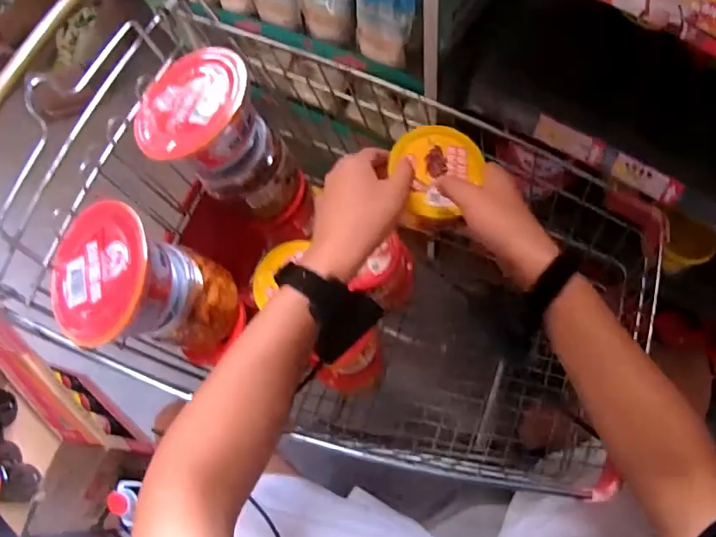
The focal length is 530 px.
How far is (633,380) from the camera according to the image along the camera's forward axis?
0.38 meters

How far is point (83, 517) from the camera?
96.2 centimetres

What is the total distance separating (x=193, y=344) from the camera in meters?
0.56

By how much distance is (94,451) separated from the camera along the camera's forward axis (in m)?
0.92

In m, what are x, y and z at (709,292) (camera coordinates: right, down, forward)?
(0.630, 0.051, 0.807)

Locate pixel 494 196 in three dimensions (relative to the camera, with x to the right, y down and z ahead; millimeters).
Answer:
(120, -63, 456)

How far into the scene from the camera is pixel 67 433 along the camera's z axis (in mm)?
856

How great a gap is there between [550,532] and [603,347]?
1.080 feet

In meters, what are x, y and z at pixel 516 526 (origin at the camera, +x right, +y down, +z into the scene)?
(0.195, 0.340, 0.611)

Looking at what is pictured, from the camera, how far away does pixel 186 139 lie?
1.670ft

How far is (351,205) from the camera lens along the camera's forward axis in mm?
451

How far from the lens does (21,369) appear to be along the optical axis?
95.3cm

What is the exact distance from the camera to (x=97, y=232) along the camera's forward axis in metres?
0.48
